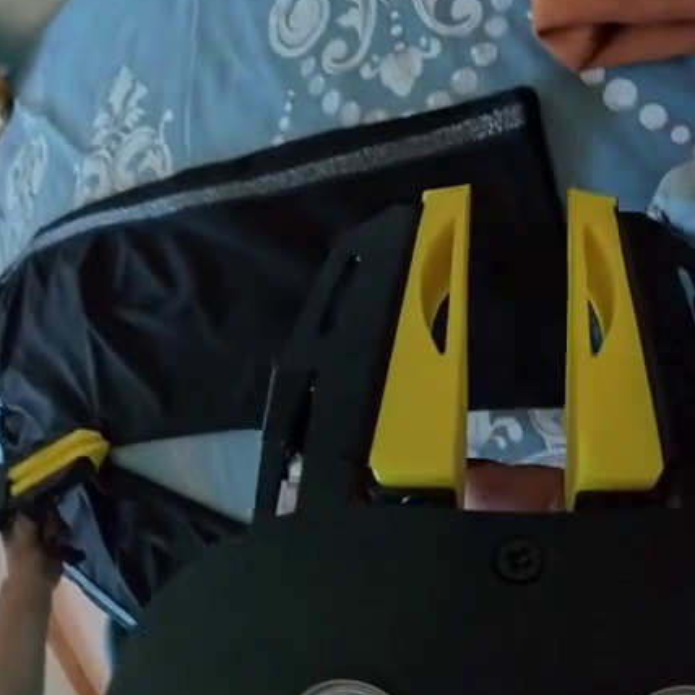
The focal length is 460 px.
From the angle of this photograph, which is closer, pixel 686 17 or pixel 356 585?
pixel 356 585

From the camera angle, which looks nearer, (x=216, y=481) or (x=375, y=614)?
(x=375, y=614)

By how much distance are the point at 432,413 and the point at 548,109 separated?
20.4 cm

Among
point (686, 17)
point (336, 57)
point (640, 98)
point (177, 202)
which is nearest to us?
point (686, 17)

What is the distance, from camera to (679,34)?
13.7cm

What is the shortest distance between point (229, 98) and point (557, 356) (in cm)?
31.7

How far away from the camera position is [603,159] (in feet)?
0.612

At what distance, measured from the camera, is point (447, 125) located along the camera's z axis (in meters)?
0.230

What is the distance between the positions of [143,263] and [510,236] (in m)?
0.327

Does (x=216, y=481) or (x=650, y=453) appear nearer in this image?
(x=650, y=453)

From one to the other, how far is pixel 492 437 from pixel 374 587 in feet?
0.651

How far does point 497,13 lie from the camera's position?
20.8 cm

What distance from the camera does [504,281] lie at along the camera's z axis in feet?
0.719

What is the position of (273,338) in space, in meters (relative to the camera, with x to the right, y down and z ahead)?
(-0.049, -0.005, 0.315)

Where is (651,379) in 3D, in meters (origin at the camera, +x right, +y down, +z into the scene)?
(0.048, 0.008, 0.064)

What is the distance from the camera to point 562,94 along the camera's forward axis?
193mm

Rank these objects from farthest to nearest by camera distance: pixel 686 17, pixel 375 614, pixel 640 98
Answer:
pixel 640 98, pixel 686 17, pixel 375 614

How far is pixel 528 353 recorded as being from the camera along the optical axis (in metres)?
0.214

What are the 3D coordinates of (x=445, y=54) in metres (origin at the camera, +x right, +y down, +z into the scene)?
(0.049, -0.172, 0.231)

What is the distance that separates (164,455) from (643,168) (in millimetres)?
437

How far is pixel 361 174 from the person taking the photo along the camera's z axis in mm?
264

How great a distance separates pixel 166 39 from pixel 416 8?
0.302 metres

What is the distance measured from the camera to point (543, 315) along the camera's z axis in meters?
0.209
